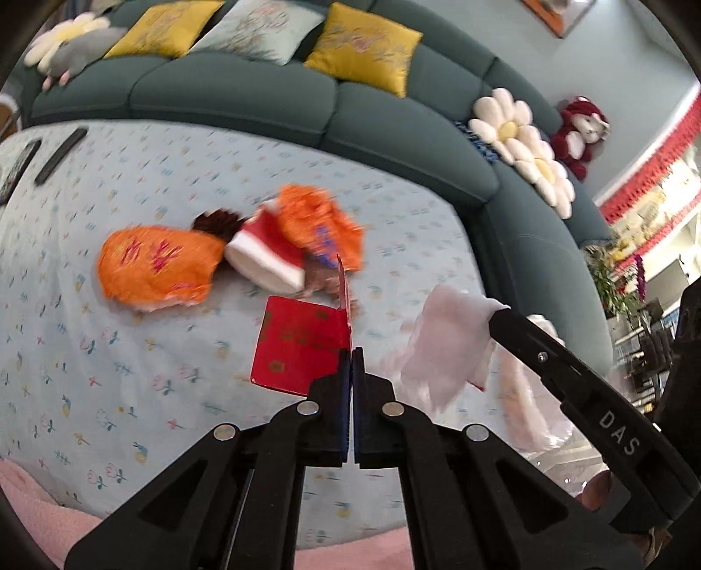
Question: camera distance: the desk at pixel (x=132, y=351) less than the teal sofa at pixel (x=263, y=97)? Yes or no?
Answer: yes

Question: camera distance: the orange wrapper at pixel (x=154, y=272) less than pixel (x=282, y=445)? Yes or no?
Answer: no

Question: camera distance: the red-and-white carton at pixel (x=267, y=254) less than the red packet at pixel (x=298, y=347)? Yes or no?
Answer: no

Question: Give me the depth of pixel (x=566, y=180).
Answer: 113.2 centimetres

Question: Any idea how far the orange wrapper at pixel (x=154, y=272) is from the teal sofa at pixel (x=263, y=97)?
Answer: 70.9 centimetres

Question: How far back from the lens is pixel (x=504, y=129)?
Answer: 113.0 centimetres

